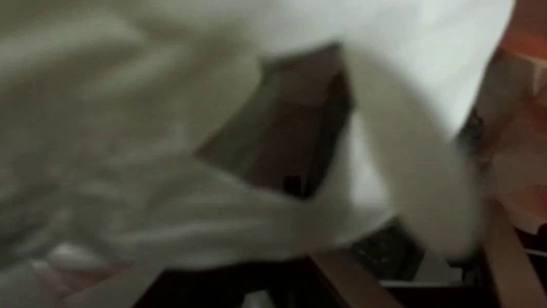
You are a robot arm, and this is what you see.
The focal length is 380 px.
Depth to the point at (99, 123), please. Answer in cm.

16.1 centimetres

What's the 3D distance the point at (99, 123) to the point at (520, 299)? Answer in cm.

15.6 centimetres

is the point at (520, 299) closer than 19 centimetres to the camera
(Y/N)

Y

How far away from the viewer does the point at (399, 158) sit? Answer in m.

0.129 metres

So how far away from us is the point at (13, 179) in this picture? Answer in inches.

6.7 inches

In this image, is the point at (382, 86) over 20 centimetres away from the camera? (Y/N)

N

